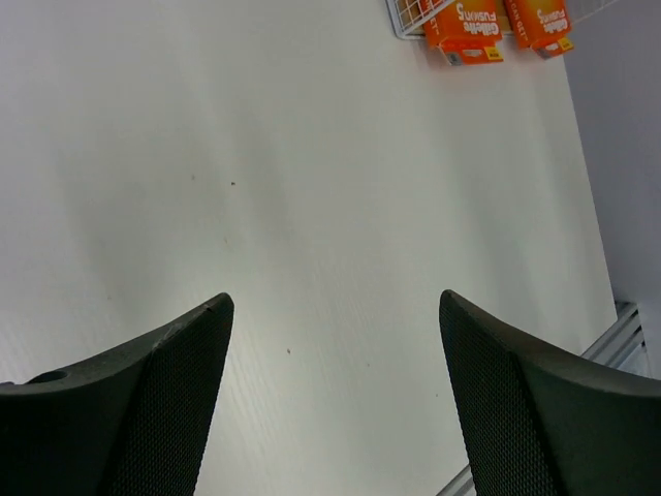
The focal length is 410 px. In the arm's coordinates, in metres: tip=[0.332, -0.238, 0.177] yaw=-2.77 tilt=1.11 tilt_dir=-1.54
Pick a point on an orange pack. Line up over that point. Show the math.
Orange pack: at (465, 30)
Going straight down, the gripper lands at: (206, 300)
Error right in the picture ≈ 0.236 m
Error up in the picture ≈ 0.269 m
Picture right, in the arm's axes = (cos(yaw), sin(yaw)) = (cos(-2.77), sin(-2.77)) = (-0.932, -0.363)
Picture up, in the arm's axes = (-sin(yaw), cos(yaw)) = (0.363, -0.932)
Move = error right * picture right + error up * picture up = 0.236 * (-0.932, -0.363) + 0.269 * (0.363, -0.932) = (-0.122, -0.336) m
Goal = tip + move = (0.332, -0.238) + (-0.122, -0.336) = (0.210, -0.574) m
Length of the move = sqrt((-0.122)^2 + (-0.336)^2) = 0.357 m
Lined up to begin with (within 0.02 m)? 0.357 >= 0.02, so no
